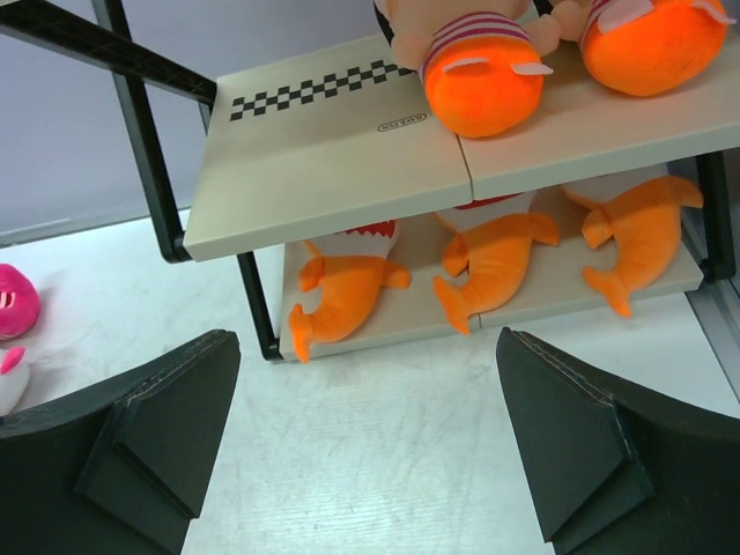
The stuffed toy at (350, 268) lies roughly 0.34m from the fingertips.
